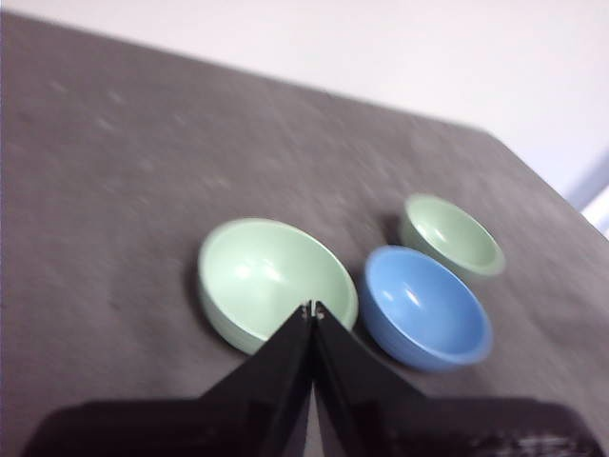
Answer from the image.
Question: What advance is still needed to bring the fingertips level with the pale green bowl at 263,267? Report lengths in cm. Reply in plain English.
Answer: Depth-wise, along the approach, the pale green bowl at 263,267 lies in front of the fingers by 26.3 cm.

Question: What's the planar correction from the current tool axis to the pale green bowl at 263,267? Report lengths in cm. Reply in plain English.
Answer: The in-plane displacement from the gripper axis to the pale green bowl at 263,267 amounts to 4.7 cm left and 10.9 cm down.

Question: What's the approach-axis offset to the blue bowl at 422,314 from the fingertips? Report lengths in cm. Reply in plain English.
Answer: The approach depth from the fingertips to the blue bowl at 422,314 is about 29.8 cm.

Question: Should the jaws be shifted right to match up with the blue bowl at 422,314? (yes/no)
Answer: yes

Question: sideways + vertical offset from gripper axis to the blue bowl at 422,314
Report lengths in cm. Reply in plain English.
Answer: The in-plane displacement from the gripper axis to the blue bowl at 422,314 amounts to 12.1 cm right and 18.3 cm down.

